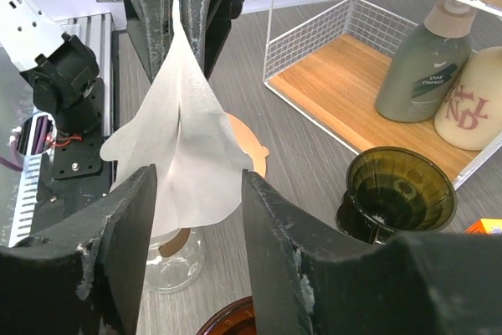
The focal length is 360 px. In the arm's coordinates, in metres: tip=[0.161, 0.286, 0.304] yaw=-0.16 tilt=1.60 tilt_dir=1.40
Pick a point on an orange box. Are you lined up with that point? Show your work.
Orange box: at (487, 224)
Where the gripper would land if lowered straight down: (197, 176)
Offset right in the picture ≈ 0.289 m
Offset up in the picture ≈ 0.093 m, ignoring height (the point only appears below the landing spot because of the viewpoint)
Picture right, in the arm's axes = (cos(yaw), sin(yaw)) = (cos(-0.16), sin(-0.16)) = (0.987, -0.159)
Picture up, in the arm's axes = (-sin(yaw), cos(yaw)) = (0.159, 0.987)
Move = offset right * picture right + offset up * picture up = 0.289 * (0.987, -0.159) + 0.093 * (0.159, 0.987) = (0.300, 0.046) m
Target = tip + move = (0.161, 0.286) + (0.300, 0.046) = (0.461, 0.332) m
Distance to move = sqrt(0.300^2 + 0.046^2) = 0.304 m
Lined up (within 0.02 m)? 0.304 >= 0.02, so no
